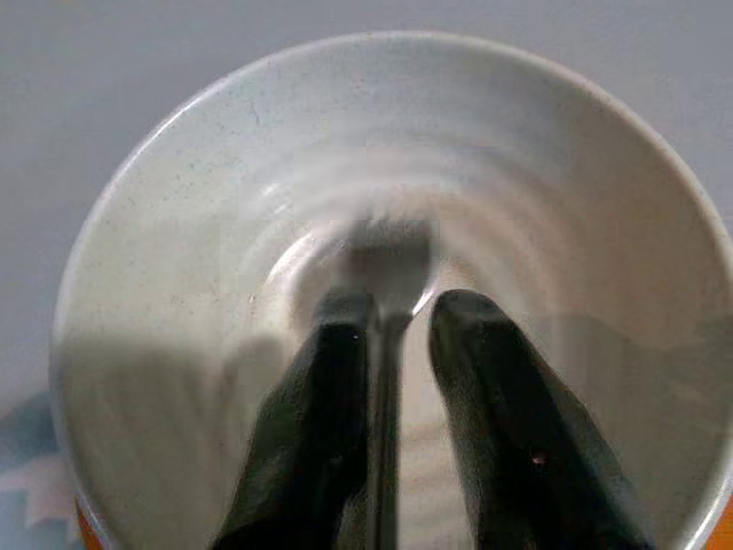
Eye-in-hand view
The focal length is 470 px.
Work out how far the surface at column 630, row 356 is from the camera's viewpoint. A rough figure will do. approximately 115 mm
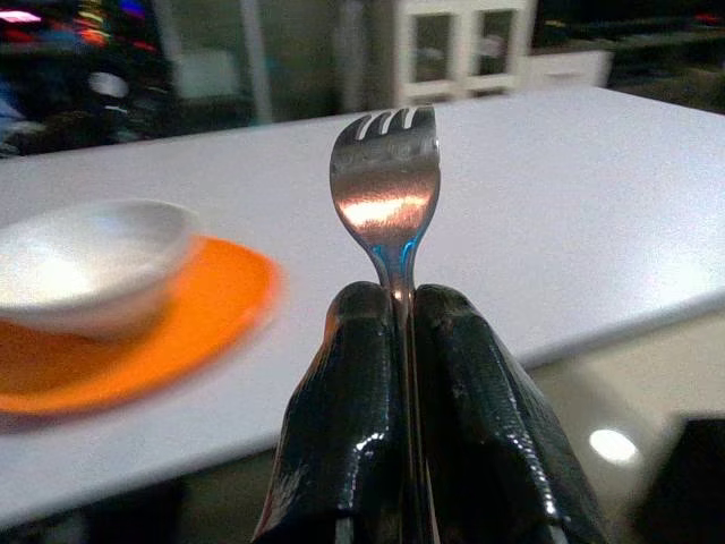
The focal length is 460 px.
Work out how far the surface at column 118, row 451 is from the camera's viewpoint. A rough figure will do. approximately 244 mm
